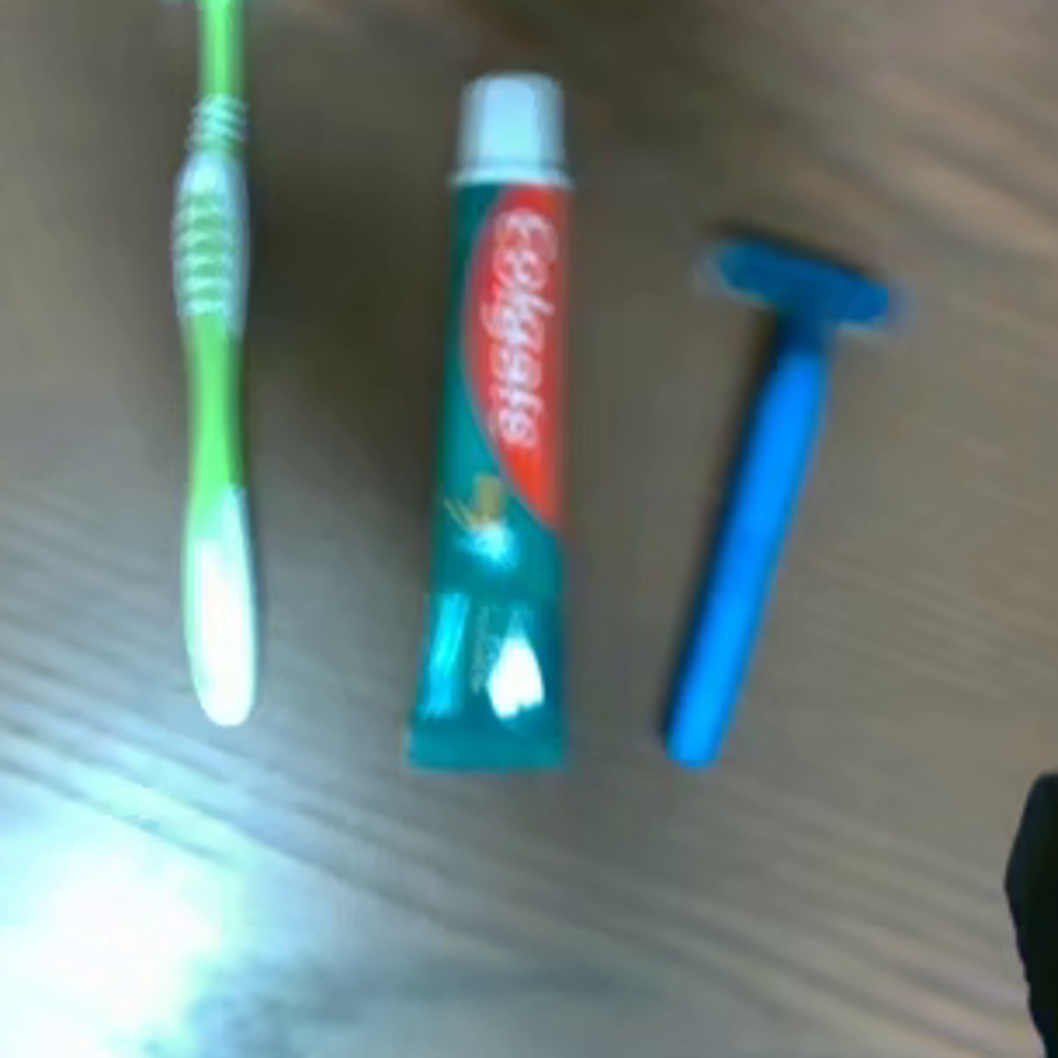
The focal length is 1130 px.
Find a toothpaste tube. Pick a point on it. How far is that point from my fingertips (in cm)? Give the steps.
Where the fingertips would meet: pixel (440, 842), depth ≈ 9.5 cm
Toothpaste tube: pixel (494, 667), depth ≈ 23.8 cm
Ahead = object depth − fingertip depth = 23.8 − 9.5 = 14.3 cm
Right of the fingertips ≈ 1.0 cm
Down from the fingertips ≈ 1.3 cm
Total distance = √(ahead² + right² + down²) = √(14.3² + 1.0² + 1.3²) = 14.4 cm
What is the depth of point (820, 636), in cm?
25.9
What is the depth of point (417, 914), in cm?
24.5
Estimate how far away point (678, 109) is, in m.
0.259
